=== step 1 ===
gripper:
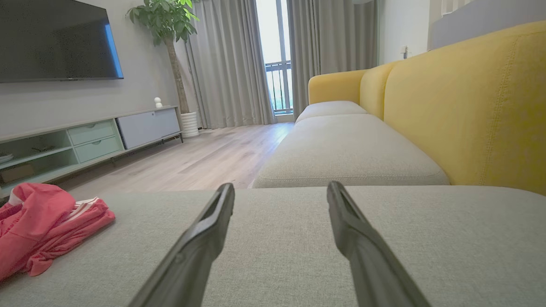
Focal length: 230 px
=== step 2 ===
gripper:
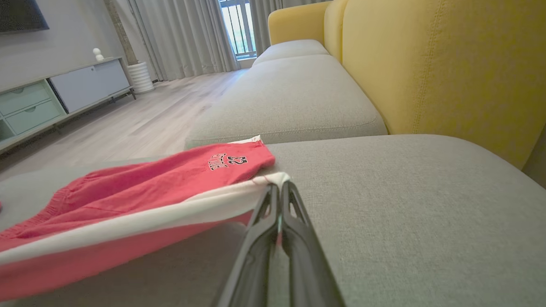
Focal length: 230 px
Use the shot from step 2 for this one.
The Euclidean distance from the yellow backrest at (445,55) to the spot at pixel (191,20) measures 3.77 m.
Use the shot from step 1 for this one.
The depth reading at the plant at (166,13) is 2.97 m.
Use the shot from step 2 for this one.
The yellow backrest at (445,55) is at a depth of 0.43 m.
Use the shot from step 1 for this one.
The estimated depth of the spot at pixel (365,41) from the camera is 3.35 m.
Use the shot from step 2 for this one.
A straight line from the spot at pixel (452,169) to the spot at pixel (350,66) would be 0.97 m long.
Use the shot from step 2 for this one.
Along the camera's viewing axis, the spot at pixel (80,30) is 2.61 m out.
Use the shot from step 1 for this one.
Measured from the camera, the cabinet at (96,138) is 2.04 m away.
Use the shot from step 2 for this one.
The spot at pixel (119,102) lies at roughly 2.90 m from the camera.
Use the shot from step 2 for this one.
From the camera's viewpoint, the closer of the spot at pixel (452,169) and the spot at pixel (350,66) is the spot at pixel (452,169).
